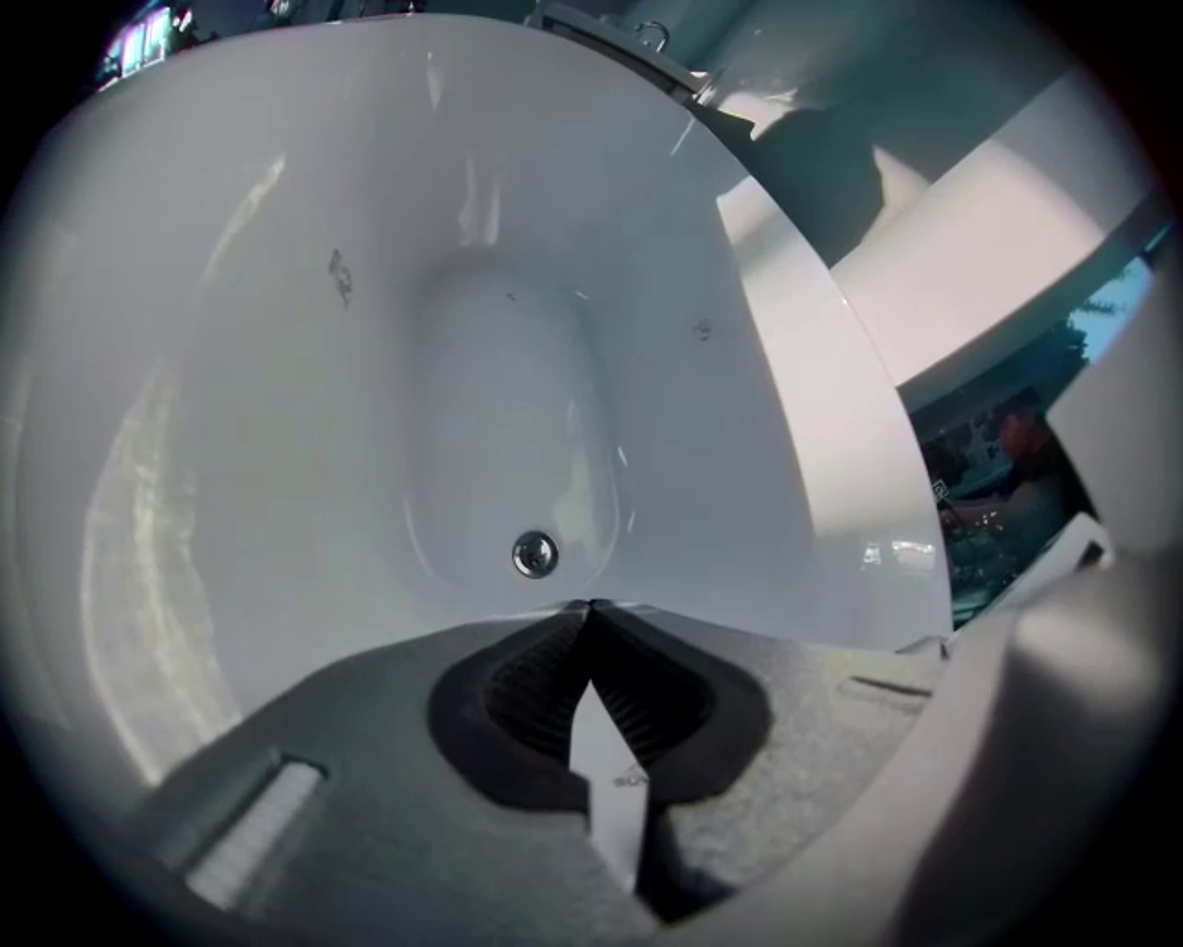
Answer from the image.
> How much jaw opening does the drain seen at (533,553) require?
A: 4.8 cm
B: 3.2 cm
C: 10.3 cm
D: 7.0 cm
D
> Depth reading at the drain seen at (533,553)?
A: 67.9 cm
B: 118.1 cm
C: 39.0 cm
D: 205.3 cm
C
